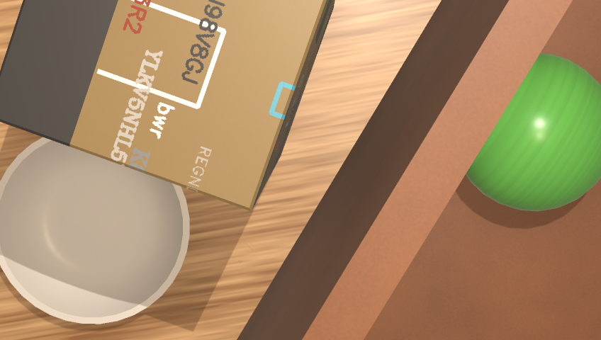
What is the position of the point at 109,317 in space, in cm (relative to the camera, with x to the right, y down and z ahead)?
(-8.6, 6.6, 44.7)

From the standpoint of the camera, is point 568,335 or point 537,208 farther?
point 568,335

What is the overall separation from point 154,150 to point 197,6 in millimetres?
39

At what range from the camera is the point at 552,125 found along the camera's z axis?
0.387 metres

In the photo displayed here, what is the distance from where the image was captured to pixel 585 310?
1.508 ft

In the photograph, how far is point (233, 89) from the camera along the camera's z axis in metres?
0.255

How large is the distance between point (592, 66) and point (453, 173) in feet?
0.779

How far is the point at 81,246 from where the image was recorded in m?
0.461

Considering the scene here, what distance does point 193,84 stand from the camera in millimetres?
256

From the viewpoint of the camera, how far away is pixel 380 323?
1.516ft

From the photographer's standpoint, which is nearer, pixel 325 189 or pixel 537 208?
pixel 537 208

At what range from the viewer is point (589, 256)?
1.501 ft

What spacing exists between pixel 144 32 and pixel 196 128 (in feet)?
0.092

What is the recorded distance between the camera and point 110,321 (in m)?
0.447

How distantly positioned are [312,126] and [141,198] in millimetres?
86

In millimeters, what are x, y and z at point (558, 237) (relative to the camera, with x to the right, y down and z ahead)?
(119, 31, 457)

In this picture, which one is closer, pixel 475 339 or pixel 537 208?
pixel 537 208

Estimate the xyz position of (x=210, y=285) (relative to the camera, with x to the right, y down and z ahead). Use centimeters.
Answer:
(-4.2, 5.4, 46.5)

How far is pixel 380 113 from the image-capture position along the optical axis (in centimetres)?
41.2

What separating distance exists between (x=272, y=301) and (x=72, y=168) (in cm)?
12.4

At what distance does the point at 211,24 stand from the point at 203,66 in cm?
1.1
